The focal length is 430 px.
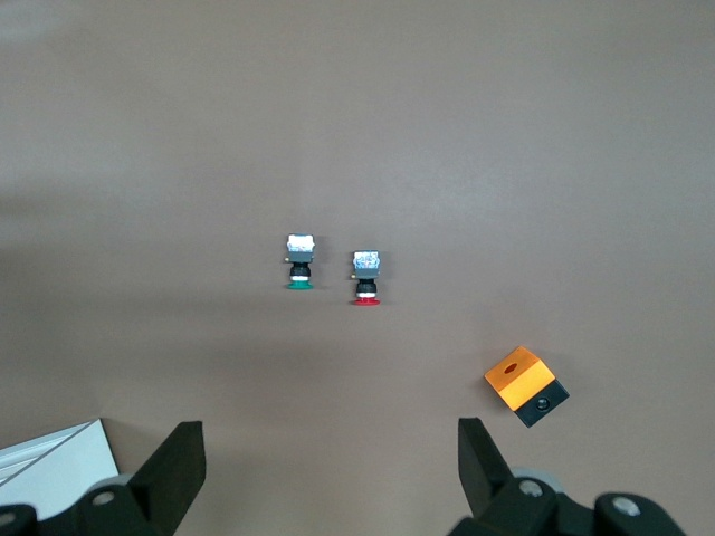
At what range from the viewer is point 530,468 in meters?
0.659

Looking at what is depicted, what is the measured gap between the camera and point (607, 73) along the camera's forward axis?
0.596 meters

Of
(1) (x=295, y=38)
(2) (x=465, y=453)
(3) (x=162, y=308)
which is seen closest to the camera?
(2) (x=465, y=453)

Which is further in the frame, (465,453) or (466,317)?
(466,317)

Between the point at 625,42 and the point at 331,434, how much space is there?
0.703 metres

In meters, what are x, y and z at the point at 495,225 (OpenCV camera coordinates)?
(0.195, -0.064, 0.622)

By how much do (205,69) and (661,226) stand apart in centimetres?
69.0

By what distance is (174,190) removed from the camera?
2.059ft

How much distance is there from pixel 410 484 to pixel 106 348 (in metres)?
0.511

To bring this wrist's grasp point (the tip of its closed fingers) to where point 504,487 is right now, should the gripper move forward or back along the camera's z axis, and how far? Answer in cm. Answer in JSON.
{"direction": "back", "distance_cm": 5.4}

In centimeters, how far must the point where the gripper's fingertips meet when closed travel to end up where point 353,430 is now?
52.9

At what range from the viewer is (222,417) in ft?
2.169

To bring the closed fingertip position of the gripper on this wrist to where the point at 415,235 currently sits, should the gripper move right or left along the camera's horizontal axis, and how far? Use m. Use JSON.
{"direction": "right", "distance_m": 0.090}

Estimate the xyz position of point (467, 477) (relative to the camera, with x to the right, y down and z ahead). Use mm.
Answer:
(34, 65, 134)

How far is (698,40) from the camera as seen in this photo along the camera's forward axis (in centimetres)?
58.8

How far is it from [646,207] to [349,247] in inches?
16.93

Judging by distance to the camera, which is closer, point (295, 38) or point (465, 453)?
point (465, 453)

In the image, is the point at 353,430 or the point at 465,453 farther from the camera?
the point at 353,430

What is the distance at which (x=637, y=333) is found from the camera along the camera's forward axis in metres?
0.633

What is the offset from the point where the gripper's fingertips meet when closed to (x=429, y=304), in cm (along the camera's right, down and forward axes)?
(11.3, -0.9, 47.2)

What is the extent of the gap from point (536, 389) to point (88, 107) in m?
0.737

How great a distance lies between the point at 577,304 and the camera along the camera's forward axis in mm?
631

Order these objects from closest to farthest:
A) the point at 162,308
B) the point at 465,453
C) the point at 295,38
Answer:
1. the point at 465,453
2. the point at 295,38
3. the point at 162,308

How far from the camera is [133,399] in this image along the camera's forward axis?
66.1cm

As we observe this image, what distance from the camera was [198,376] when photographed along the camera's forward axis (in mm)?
655

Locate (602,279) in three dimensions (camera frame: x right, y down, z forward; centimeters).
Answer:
(35.4, 1.5, 62.6)

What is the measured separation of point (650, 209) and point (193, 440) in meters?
0.682
